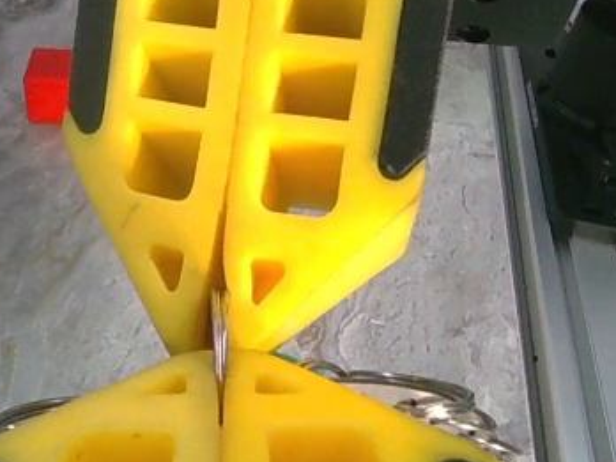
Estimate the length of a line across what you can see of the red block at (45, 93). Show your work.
Actual size: about 3.9 cm
Opposite edges: (42, 122), (50, 48)
Size in the image = sqrt((50 - 42)^2 + (122 - 48)^2) = 74 px
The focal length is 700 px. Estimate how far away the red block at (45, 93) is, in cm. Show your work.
Depth = focal length * actual size / size in the image = 700 * 3.9 / 74 = 36.9 cm
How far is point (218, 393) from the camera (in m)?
0.08
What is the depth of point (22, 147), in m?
0.35
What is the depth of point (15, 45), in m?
0.43
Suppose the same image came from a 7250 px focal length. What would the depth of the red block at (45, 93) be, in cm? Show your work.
Depth = focal length * actual size / size in the image = 7250 * 3.9 / 74 = 382.1 cm
